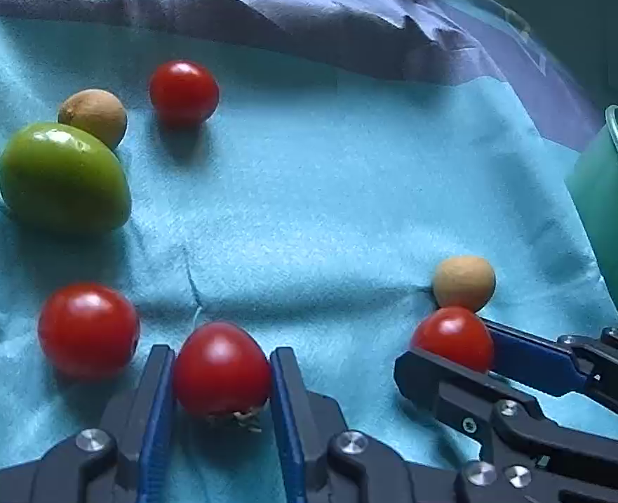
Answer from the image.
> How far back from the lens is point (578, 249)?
19.6 centimetres.
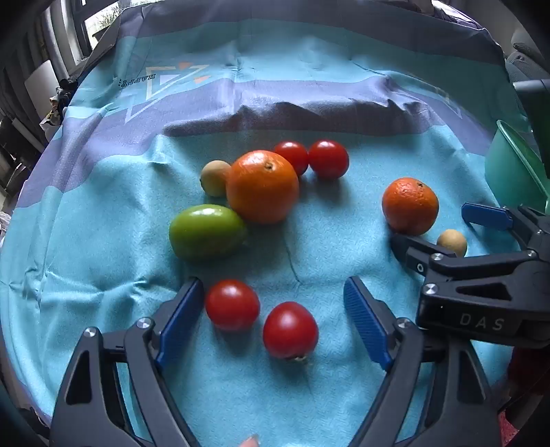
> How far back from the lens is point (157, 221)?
11.0 centimetres.
